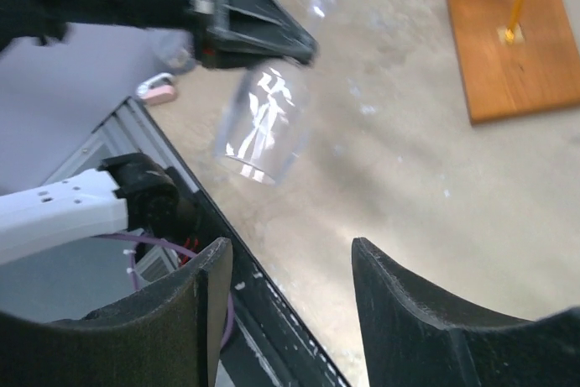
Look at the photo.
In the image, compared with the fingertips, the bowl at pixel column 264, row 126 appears higher.
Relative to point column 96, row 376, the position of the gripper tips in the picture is higher.
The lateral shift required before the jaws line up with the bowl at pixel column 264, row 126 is 2 cm left.
